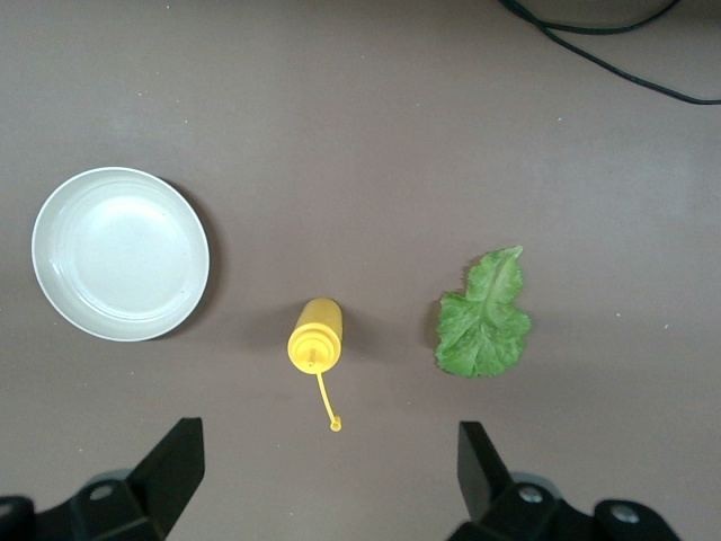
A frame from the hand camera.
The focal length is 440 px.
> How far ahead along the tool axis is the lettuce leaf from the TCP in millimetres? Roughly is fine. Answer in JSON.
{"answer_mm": 358}
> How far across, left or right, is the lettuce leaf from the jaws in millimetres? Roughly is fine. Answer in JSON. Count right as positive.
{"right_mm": 157}
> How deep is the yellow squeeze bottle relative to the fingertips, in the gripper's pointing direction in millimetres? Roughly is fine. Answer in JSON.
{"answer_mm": 215}
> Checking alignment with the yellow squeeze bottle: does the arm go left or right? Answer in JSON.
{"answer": "left"}
